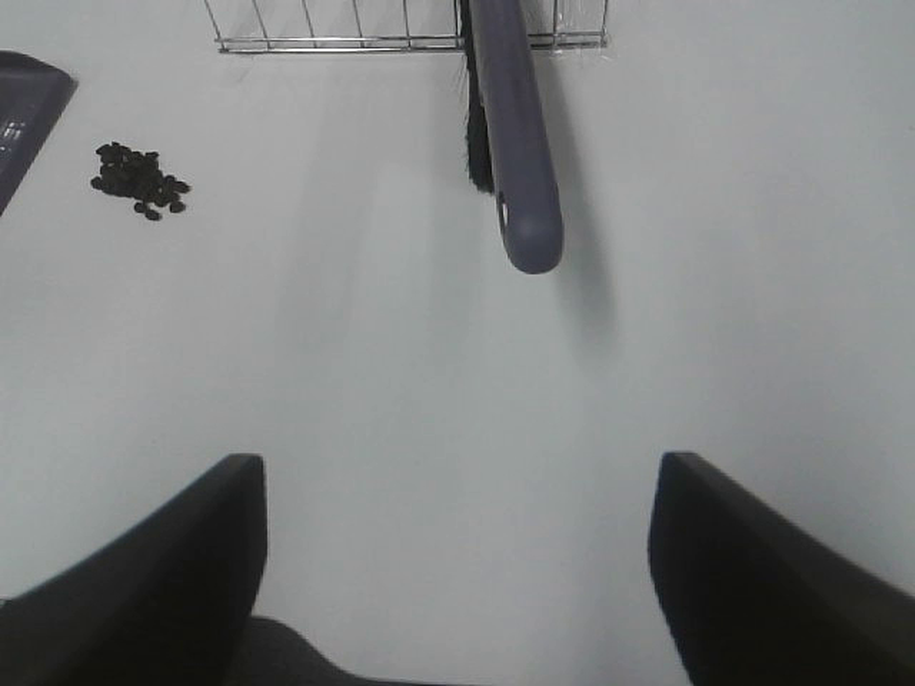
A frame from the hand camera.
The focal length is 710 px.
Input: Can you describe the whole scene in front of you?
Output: You're looking at a mostly empty, pale surface, with your dark gripper fingers blurred in the lower corners. Near the top, a dark handle with black bristles beside it lies over the edge of a wire rack. On the left there's a cluster of small dark pieces next to a dark object that is partly out of view.
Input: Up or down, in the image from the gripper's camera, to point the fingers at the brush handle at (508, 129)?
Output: up
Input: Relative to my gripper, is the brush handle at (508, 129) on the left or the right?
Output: right
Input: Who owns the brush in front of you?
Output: I can't tell from the photo who owns it.
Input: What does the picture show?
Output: It shows a pale surface with a dark-handled brush, a wire rack, a cluster of small dark pieces and part of another dark object, with your gripper's fingers at the bottom.
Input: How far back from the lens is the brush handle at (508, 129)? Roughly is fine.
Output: around 0.33 m
